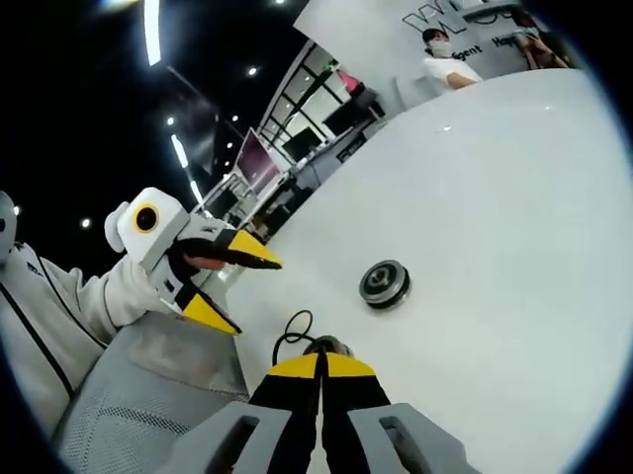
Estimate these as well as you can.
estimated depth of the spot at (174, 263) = 18.6 centimetres
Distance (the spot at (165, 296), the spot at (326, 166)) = 223.0 centimetres
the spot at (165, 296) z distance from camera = 15.4 centimetres
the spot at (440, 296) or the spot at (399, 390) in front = The spot at (399, 390)
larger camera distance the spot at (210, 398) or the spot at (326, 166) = The spot at (326, 166)
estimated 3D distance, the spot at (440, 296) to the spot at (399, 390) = 7.1 centimetres
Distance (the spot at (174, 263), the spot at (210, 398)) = 23.3 centimetres
